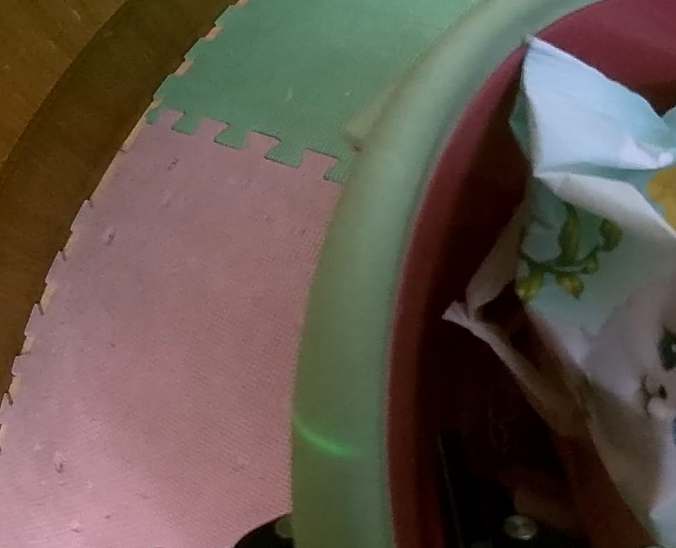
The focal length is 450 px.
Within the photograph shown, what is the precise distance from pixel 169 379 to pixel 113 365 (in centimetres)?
6.1

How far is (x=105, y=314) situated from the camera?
36.3 cm

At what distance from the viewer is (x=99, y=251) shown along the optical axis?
383mm

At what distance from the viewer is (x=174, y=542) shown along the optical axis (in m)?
0.296

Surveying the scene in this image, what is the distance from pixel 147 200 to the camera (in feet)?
1.273

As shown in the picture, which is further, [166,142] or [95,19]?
[166,142]

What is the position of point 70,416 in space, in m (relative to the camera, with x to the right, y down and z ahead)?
(-0.250, 0.120, 0.342)

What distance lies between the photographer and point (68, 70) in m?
0.293

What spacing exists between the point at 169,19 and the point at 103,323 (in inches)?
11.80

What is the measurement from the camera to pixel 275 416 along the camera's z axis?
1.029 feet

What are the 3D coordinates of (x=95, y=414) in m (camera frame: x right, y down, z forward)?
(-0.217, 0.115, 0.338)

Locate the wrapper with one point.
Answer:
(603, 171)

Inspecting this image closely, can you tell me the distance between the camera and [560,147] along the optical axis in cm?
9.9

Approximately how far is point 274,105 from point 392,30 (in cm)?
14.3

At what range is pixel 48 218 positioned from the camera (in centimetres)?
35.9

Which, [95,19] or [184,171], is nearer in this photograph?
[95,19]

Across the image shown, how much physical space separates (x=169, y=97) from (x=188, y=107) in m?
0.033

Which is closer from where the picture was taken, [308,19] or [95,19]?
[95,19]
